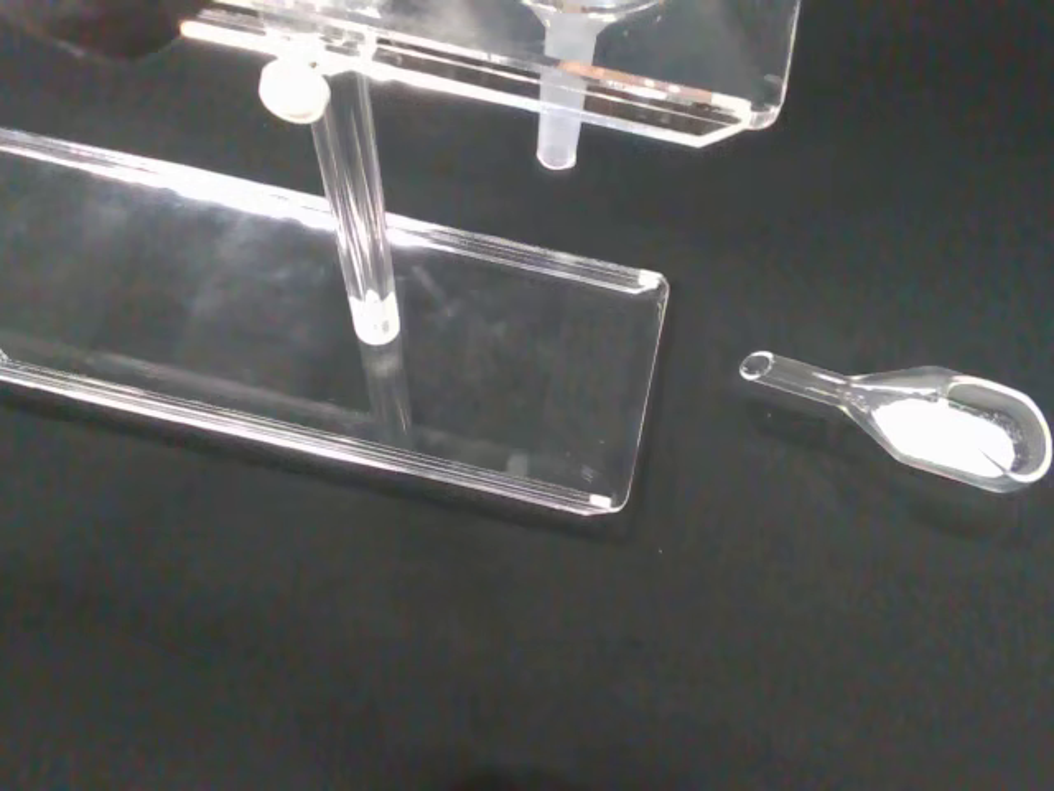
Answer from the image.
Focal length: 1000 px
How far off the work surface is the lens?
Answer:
about 31.9 centimetres
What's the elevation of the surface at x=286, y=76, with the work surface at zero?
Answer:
about 15.7 centimetres
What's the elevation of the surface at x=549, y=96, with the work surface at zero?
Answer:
about 17.6 centimetres
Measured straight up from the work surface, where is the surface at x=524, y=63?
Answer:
about 17.9 centimetres
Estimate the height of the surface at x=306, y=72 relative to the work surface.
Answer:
about 15.7 centimetres
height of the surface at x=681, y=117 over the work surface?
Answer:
about 17.9 centimetres
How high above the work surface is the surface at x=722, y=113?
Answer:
about 18.1 centimetres
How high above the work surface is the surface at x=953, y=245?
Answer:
about 0.0 centimetres
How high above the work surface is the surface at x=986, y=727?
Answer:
about 0.0 centimetres
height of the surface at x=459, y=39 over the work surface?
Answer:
about 17.9 centimetres
